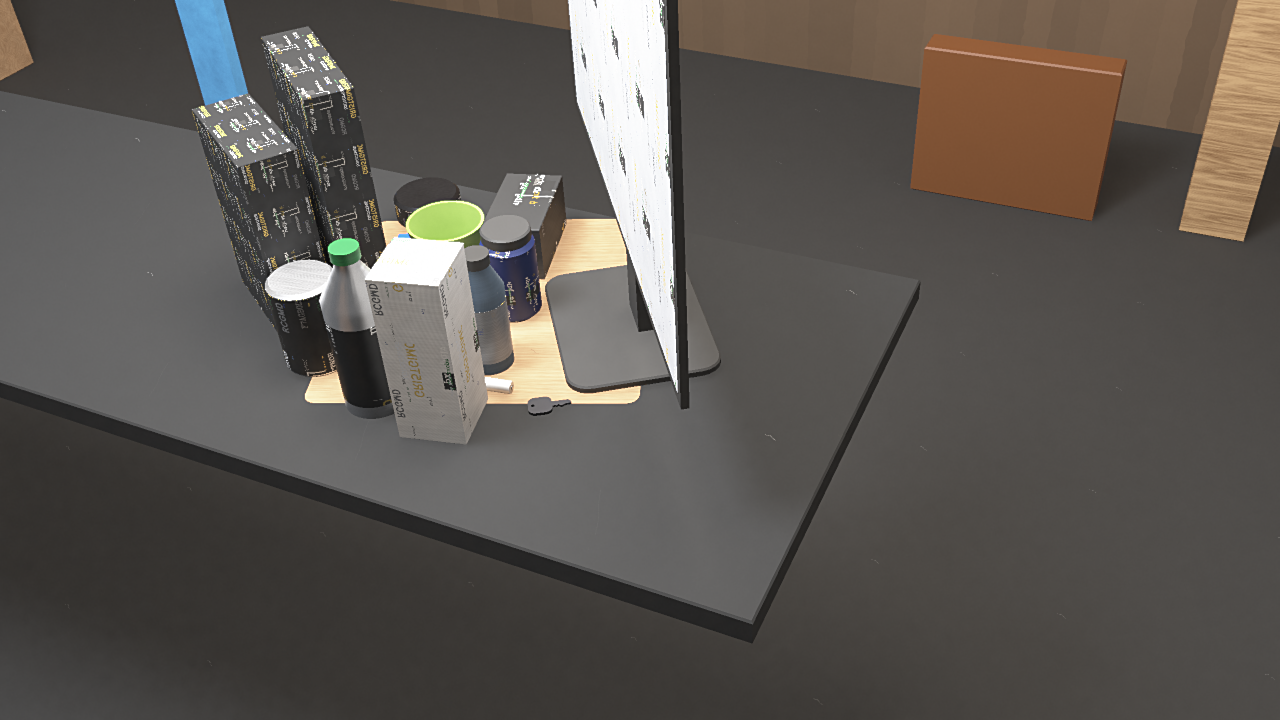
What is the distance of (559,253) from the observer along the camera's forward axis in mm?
1530

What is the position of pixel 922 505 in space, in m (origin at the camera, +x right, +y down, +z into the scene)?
(0.510, 0.263, 2.238)

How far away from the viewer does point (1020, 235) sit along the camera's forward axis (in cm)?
291.4

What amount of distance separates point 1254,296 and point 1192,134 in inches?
28.97

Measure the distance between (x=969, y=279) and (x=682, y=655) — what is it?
1.22m

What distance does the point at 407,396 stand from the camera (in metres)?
1.23

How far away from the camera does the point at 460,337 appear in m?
1.21

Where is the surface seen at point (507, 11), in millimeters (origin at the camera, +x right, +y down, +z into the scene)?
(-431, -1134, 4038)

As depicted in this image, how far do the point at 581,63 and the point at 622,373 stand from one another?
0.38m

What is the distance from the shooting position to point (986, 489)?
226.2cm

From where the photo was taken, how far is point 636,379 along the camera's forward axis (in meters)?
1.31

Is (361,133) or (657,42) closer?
(657,42)

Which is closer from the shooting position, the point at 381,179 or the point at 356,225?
the point at 356,225

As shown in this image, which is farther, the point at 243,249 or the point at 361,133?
the point at 243,249

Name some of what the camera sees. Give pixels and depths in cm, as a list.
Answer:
- can [301, 316]: 130.4 cm
- key [544, 405]: 129.7 cm

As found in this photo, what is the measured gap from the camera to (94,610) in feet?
7.00

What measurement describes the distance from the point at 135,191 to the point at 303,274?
20.73 inches

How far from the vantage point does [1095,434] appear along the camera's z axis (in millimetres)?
2364
